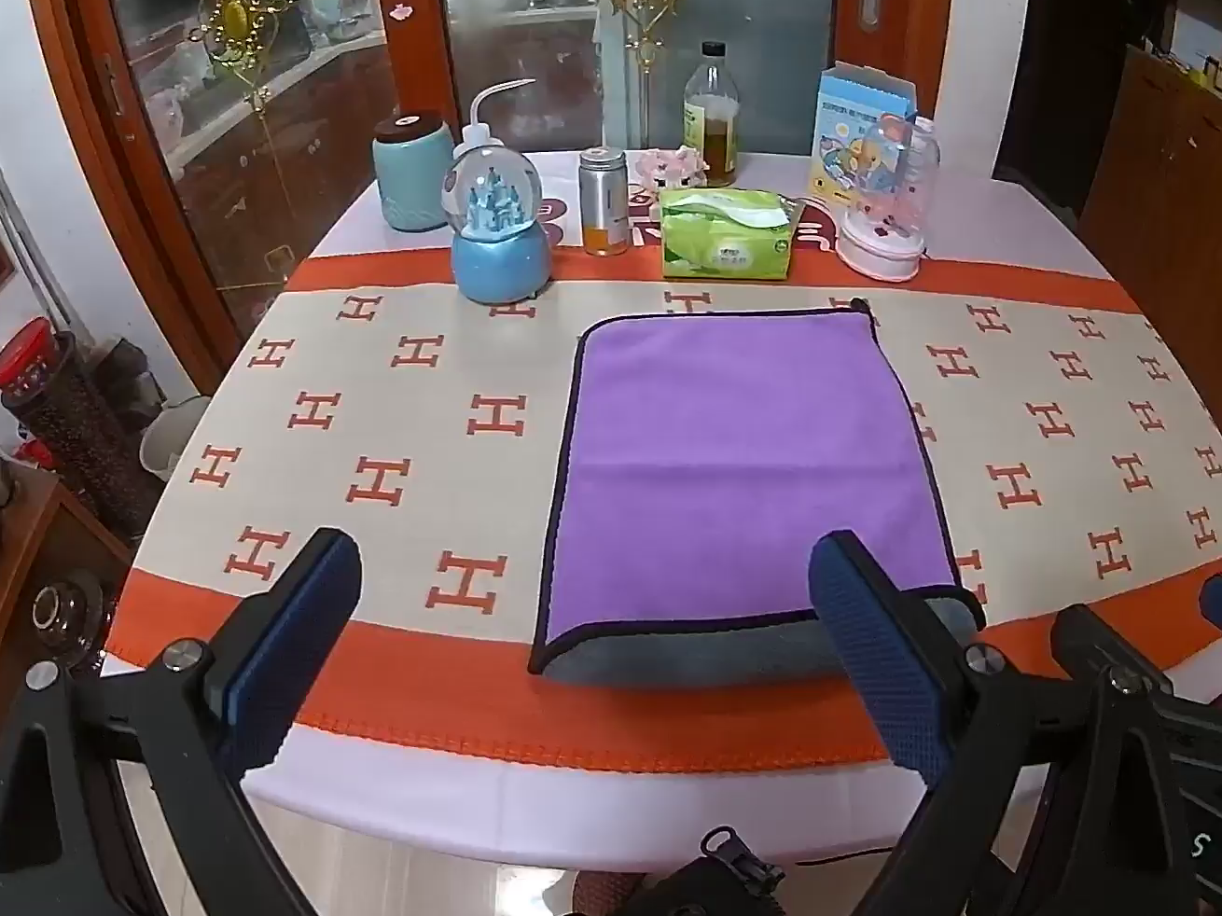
**Is it false or true that the metal can at (604, 202) lies on the side of the domed ornament at (891, 202) opposite the left?**
false

**Would a gripper moving from the domed ornament at (891, 202) to the snow globe at (494, 235) need to go leftward in the frame?**
yes

**Suppose the teal jar at (410, 170) leans over sideways onto the bottle at (711, 118). Which side of the teal jar at (410, 170) should be propped, right or left, camera's view?**
right

